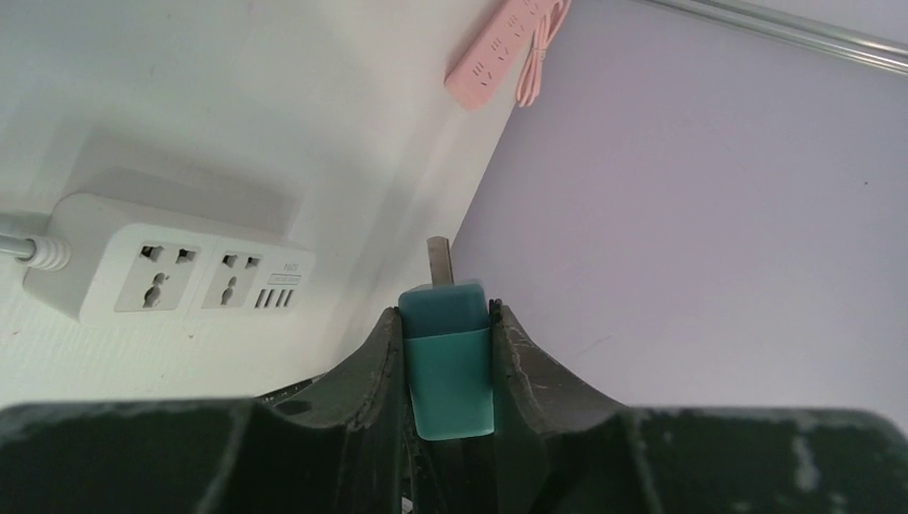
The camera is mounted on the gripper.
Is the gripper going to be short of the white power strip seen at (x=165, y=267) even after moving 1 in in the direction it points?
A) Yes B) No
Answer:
A) Yes
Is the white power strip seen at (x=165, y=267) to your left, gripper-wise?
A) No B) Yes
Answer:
B) Yes
